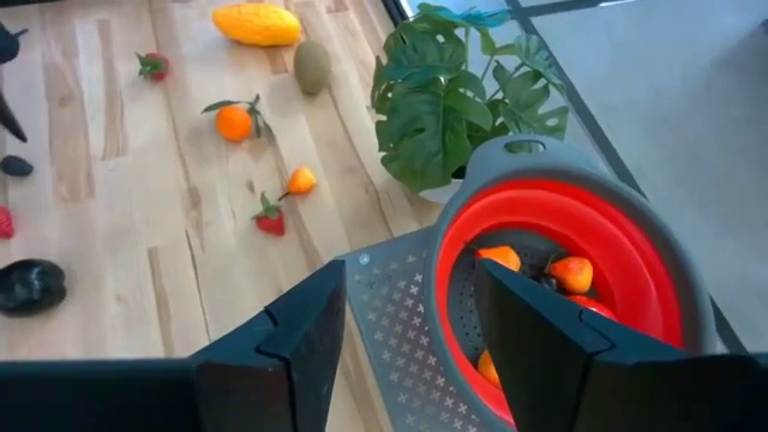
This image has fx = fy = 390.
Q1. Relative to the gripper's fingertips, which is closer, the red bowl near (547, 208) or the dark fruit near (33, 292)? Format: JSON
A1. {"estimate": "red bowl"}

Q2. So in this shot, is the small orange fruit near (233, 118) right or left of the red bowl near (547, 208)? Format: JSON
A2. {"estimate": "left"}

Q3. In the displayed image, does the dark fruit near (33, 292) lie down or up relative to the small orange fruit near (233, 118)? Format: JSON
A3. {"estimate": "down"}

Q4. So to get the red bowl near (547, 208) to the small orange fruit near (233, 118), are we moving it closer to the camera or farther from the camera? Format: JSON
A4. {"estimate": "farther"}

